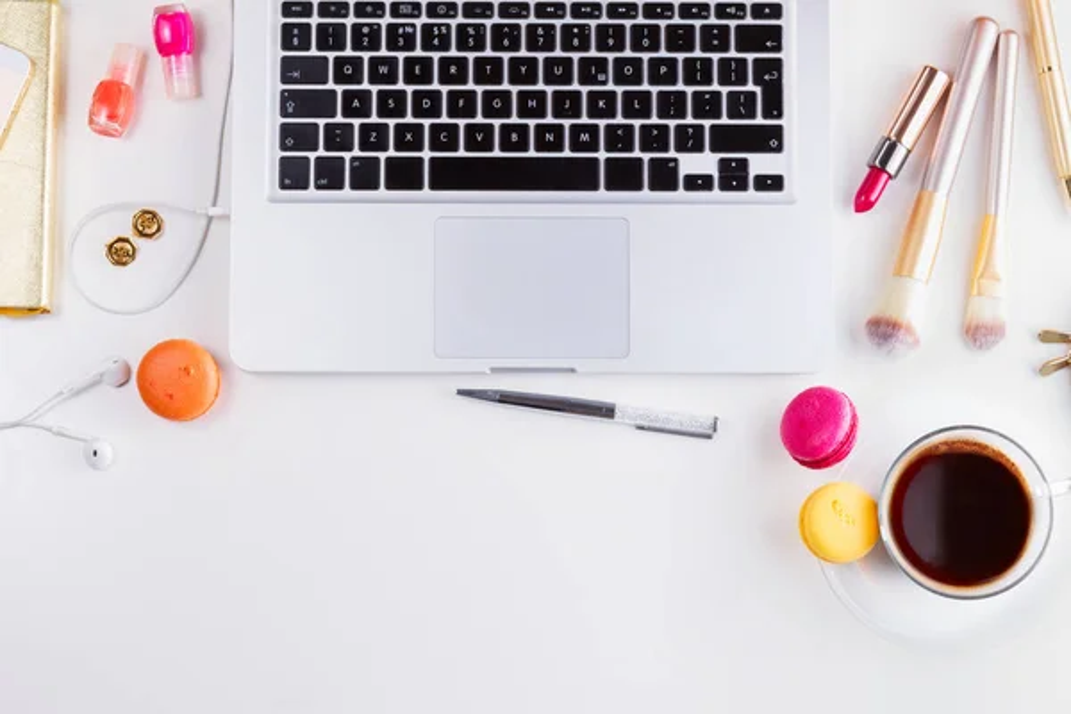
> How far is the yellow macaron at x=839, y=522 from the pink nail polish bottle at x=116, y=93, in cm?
45.6 centimeters.
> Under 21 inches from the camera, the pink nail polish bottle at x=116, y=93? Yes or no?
No.
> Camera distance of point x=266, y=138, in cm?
86.6 centimeters.
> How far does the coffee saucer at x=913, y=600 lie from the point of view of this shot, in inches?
34.2 inches.
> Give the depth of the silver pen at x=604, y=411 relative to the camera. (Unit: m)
0.886 meters.
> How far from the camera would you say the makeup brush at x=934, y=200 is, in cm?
88.7 centimeters.
